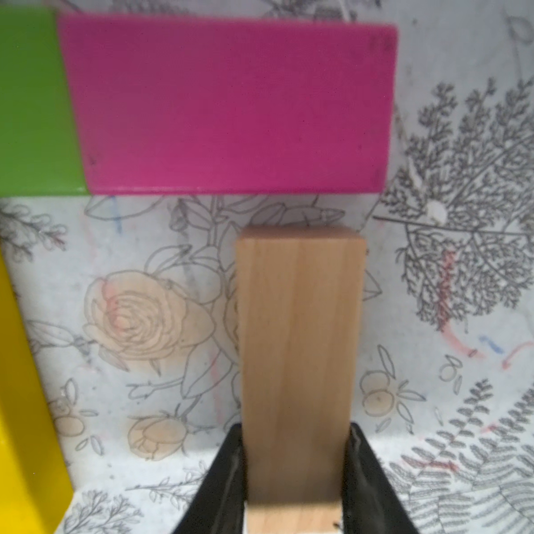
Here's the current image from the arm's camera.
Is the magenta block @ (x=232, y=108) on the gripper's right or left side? Left.
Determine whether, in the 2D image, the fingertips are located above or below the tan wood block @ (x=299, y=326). Below.
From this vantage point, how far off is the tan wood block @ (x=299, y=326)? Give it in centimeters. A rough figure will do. Roughly 7 cm.
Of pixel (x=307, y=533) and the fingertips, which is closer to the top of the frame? The fingertips.
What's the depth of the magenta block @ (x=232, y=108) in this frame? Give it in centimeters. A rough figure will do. Roughly 6 cm.
